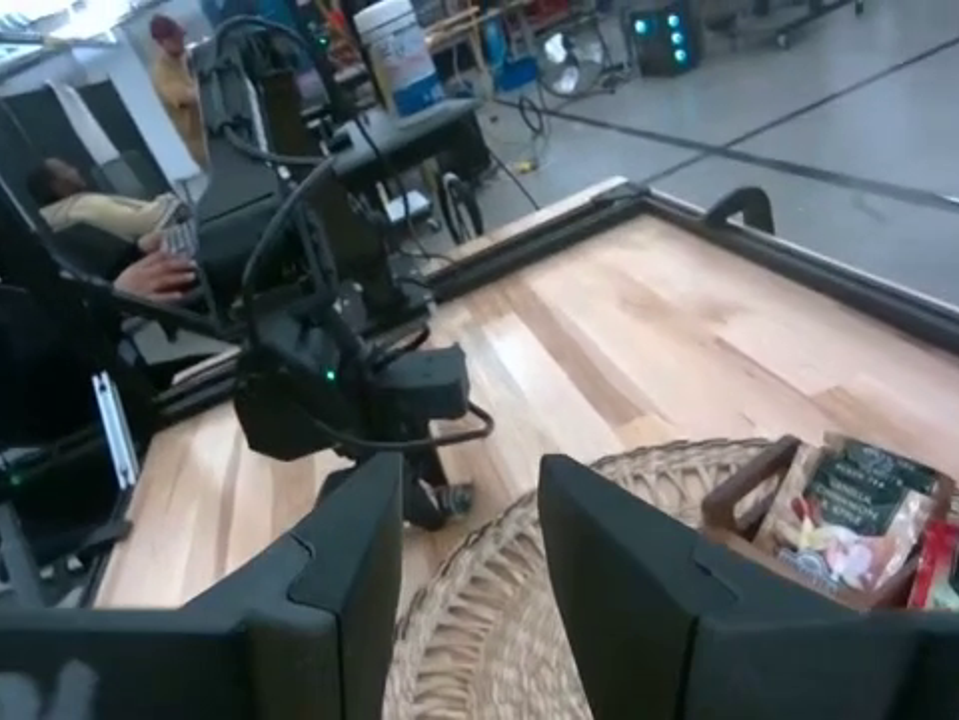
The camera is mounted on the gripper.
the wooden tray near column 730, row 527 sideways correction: Right: 16.0 centimeters
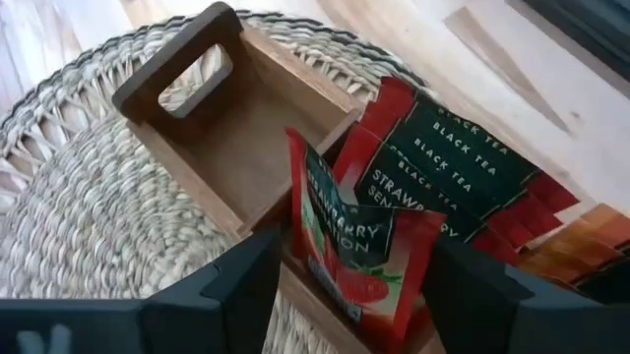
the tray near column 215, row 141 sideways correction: Left: 7.0 centimeters
